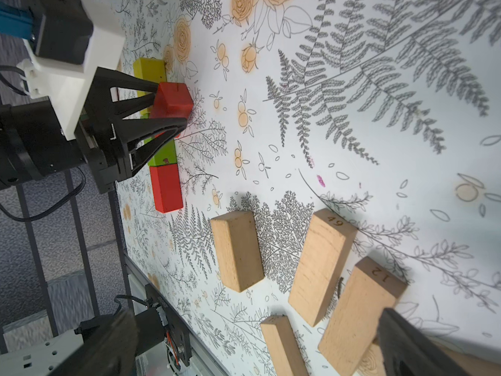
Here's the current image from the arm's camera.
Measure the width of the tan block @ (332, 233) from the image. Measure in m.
0.026 metres wide.
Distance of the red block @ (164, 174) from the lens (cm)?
Around 32.2 centimetres.
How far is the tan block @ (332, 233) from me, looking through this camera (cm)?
The camera is 14.7 centimetres from the tan block @ (332, 233).
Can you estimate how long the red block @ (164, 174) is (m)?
It comes to about 0.057 metres.
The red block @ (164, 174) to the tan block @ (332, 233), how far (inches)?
I'd say 9.5 inches.
